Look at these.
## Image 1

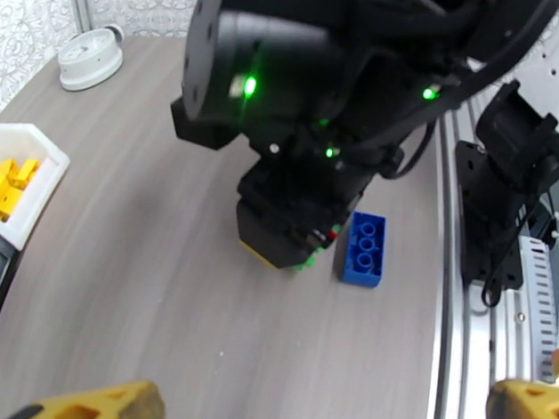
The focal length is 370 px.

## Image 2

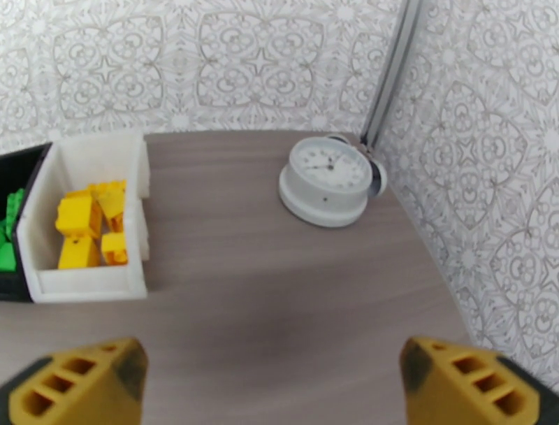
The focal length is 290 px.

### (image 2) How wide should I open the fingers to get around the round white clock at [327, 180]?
11.3 cm

